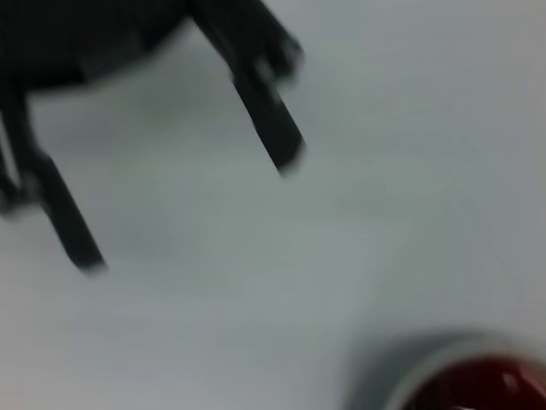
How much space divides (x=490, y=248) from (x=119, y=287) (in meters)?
0.15

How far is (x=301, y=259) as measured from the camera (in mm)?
329

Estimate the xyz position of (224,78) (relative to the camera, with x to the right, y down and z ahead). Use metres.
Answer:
(-0.022, -0.055, 0.346)

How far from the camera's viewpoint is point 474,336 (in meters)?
0.32

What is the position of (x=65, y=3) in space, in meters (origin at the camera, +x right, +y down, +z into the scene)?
(-0.064, -0.063, 0.246)

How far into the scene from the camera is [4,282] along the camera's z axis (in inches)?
12.97

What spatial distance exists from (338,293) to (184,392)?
0.07 metres

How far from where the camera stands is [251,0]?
0.844 ft

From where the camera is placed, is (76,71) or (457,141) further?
(457,141)

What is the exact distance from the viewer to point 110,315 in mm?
326

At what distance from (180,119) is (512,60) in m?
0.15

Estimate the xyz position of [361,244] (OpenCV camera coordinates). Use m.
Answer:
(0.037, 0.017, 0.330)

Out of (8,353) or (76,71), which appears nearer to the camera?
(76,71)

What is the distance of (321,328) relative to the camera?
0.32 metres

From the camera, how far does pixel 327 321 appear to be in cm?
32.4

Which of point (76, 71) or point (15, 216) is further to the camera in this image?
point (15, 216)

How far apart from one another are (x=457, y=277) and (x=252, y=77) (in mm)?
129

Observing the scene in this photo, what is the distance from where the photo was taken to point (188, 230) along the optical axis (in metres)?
0.33

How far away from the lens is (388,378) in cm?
31.8

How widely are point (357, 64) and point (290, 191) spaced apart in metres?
0.06

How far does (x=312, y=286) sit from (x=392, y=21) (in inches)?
4.86
